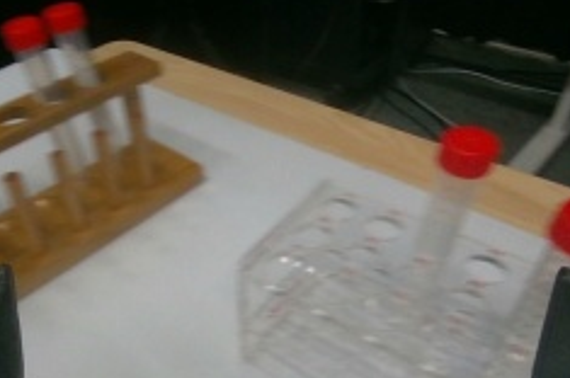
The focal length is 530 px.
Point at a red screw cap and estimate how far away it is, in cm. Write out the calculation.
Location: (471, 146)
Endpoints: (440, 152), (500, 152)
Apparent size = 500 - 440 = 60 px
Physical size ≈ 2.1 cm
Depth = focal length × physical size / apparent size = 530 × 2.1 / 60 = 18.6 cm
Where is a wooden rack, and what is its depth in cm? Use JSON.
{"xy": [57, 224], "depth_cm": 34.9}
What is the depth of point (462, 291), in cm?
22.1
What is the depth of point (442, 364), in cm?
19.6
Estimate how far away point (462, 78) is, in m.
1.818
